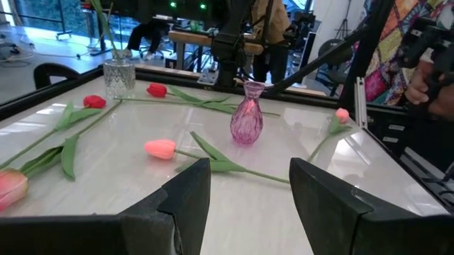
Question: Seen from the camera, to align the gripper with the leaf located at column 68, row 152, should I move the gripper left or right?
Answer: left

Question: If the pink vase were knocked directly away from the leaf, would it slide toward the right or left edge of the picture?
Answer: right

